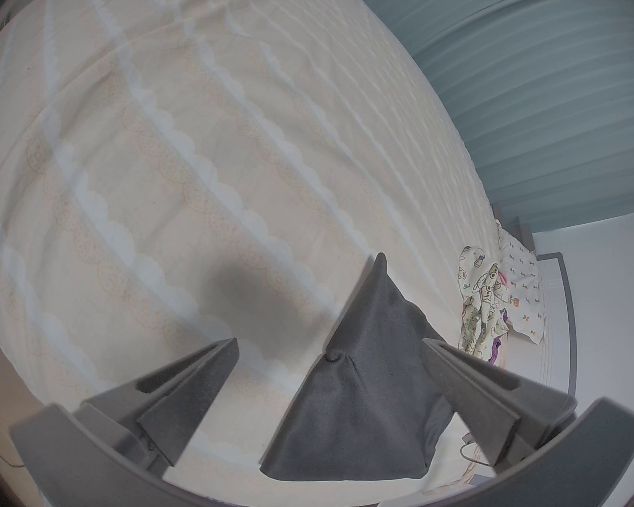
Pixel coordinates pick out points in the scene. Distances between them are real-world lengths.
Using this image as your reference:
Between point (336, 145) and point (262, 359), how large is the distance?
22.9 centimetres

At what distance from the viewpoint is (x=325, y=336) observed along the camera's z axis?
0.564 ft

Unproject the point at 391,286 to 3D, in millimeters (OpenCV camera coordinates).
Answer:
(89, 40, 225)

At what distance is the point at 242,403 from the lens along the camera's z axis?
12.1 centimetres

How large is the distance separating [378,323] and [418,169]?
309 millimetres

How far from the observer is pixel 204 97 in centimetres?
13.0

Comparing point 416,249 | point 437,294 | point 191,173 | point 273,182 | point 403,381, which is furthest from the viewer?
point 437,294

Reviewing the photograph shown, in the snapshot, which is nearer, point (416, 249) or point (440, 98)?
point (416, 249)

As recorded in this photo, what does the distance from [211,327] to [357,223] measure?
6.74 inches

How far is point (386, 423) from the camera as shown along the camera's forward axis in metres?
0.169

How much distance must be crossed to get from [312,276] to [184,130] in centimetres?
16.0

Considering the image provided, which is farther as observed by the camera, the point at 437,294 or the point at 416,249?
the point at 437,294

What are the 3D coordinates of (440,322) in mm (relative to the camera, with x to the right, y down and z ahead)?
(221, 126, 310)

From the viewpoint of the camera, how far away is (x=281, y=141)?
0.171 meters

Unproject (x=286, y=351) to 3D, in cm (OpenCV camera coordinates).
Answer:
(-2.5, 7.8, 14.9)

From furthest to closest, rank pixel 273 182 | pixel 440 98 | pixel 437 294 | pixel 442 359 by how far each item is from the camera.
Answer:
1. pixel 440 98
2. pixel 437 294
3. pixel 273 182
4. pixel 442 359

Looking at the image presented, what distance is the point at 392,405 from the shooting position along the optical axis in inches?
7.33

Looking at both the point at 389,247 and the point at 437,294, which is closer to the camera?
the point at 389,247

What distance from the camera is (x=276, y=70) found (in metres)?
0.177

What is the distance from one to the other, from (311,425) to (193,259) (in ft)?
0.516

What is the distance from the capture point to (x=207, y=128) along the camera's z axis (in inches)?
5.19

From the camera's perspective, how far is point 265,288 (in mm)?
147

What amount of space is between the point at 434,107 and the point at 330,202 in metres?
0.795
